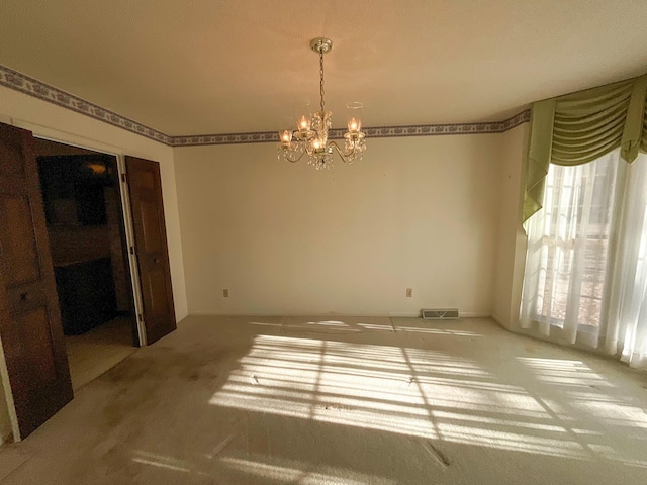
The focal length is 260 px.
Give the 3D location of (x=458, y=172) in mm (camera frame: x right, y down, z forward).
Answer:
(1748, -910, 3432)

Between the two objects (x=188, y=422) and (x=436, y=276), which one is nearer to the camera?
(x=188, y=422)

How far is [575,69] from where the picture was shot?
2.08 metres

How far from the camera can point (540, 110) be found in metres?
2.71

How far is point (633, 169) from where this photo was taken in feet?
7.43

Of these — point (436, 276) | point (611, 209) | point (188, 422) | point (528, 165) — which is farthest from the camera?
point (436, 276)

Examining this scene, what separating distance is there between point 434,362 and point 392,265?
53.6 inches

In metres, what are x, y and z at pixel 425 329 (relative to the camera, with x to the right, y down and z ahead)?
(1.28, 1.10, 3.33)

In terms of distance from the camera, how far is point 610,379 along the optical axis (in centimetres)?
228

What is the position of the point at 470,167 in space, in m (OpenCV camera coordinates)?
(1.89, -0.97, 3.41)

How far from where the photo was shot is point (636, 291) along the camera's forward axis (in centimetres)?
231

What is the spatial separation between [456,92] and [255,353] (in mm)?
3264

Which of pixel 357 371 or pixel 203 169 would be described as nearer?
pixel 357 371

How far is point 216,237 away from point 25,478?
8.84ft

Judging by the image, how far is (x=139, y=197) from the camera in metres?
2.98

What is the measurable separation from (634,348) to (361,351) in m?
2.42

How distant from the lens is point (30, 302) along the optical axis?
1.86 meters

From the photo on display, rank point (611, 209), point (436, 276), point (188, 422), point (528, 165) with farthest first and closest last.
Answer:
point (436, 276), point (528, 165), point (611, 209), point (188, 422)

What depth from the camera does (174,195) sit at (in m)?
3.73

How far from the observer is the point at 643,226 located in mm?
2254

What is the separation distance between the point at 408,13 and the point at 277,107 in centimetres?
161

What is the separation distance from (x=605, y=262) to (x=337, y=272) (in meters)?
2.77

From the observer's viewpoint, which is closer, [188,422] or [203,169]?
[188,422]
